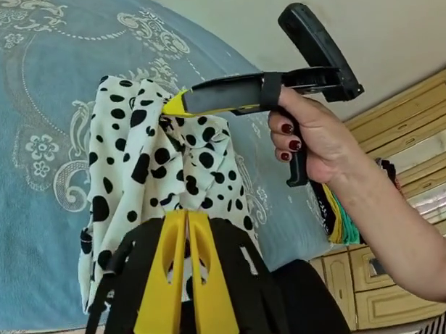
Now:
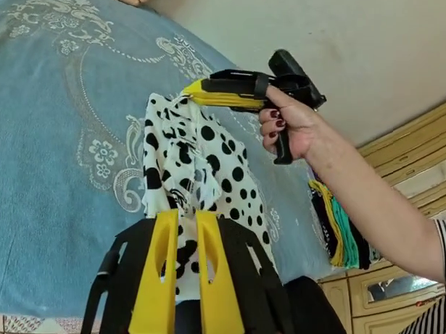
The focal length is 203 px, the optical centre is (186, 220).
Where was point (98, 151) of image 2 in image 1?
[36, 148]
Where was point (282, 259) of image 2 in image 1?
[271, 243]
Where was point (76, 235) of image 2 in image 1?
[13, 246]
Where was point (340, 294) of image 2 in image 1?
[341, 267]
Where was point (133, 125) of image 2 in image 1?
[79, 111]
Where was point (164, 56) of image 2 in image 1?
[125, 31]
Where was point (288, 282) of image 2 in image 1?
[279, 269]
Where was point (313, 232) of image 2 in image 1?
[308, 208]
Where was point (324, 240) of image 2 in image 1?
[321, 215]
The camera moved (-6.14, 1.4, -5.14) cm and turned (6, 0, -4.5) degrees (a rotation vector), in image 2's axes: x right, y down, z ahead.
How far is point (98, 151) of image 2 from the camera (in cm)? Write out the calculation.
In image 1: (36, 148)
Lens distortion: too large to triangulate
Depth by eye ≈ 27.8 cm
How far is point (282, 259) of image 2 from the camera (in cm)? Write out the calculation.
In image 1: (271, 243)
Lens distortion: too large to triangulate
Depth by eye ≈ 51.8 cm
